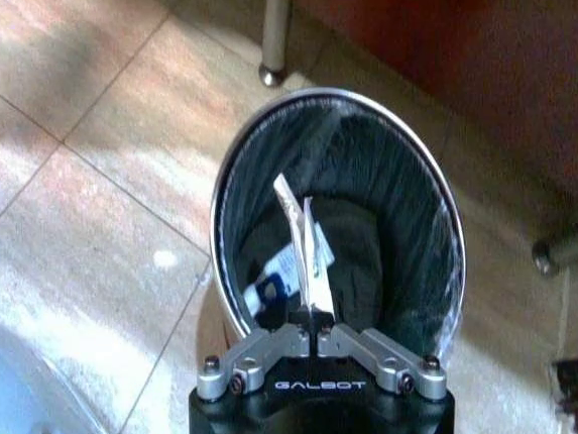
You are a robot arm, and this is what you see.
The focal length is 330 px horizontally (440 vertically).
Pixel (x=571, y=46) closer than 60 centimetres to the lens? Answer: yep
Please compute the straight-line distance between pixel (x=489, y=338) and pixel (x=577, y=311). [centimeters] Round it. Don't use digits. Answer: seventeen centimetres
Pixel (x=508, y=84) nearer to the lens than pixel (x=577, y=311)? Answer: yep
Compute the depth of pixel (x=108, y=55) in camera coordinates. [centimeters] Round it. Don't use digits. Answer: sixty-three centimetres
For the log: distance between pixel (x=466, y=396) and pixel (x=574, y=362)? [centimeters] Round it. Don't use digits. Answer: eighteen centimetres
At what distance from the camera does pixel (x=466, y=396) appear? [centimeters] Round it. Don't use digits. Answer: fifty-three centimetres
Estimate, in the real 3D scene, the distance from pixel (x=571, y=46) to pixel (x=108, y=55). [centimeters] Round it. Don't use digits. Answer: seventy-two centimetres
